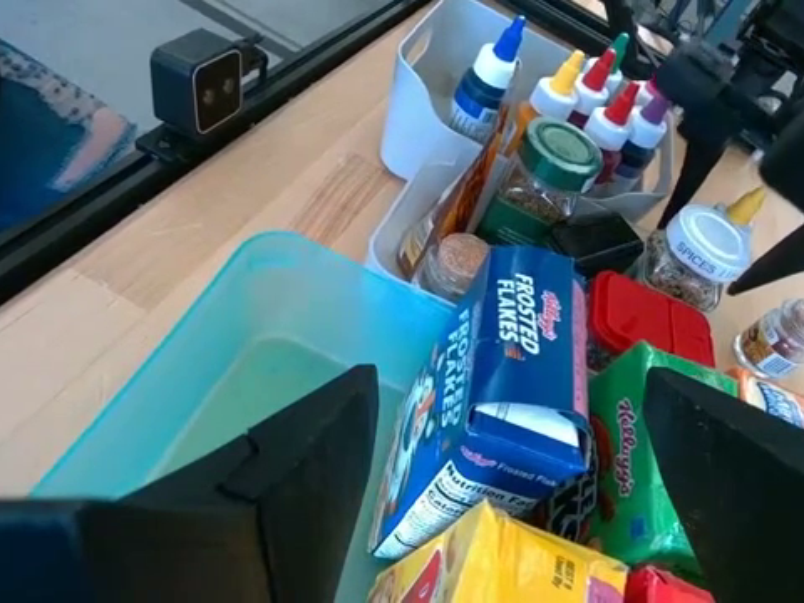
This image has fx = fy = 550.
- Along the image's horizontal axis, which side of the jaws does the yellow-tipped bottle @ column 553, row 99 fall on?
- Right.
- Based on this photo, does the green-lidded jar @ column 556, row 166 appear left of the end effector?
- No.
